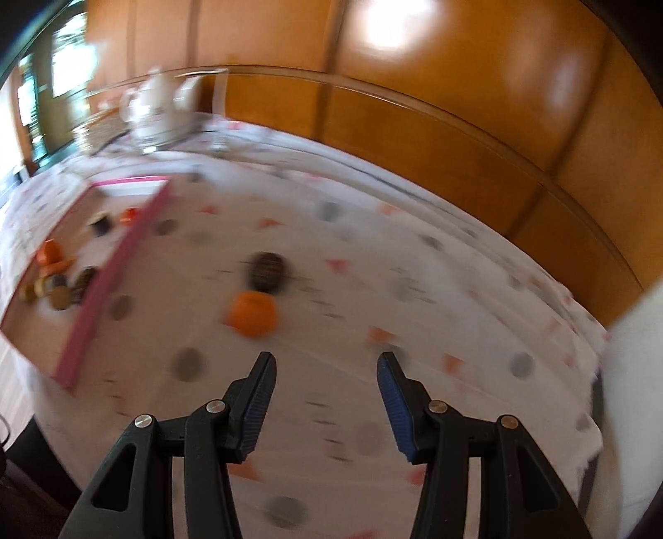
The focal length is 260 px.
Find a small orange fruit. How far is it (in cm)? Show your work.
Pixel: (254, 317)
Endpoints: (246, 336), (262, 292)
Apparent span = √((262 - 246)² + (336 - 292)²) = 47 px
Real span ≈ 4.0 cm
Depth = focal length · real span / apparent span = 260 · 4.0 / 47 = 22.1 cm
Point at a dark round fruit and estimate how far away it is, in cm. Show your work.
Pixel: (268, 270)
Endpoints: (248, 269), (286, 275)
Apparent span = √((286 - 248)² + (275 - 269)²) = 38 px
Real span ≈ 3.8 cm
Depth = focal length · real span / apparent span = 260 · 3.8 / 38 = 26.0 cm
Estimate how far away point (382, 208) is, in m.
0.32
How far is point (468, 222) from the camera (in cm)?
36.9
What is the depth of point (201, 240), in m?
0.27
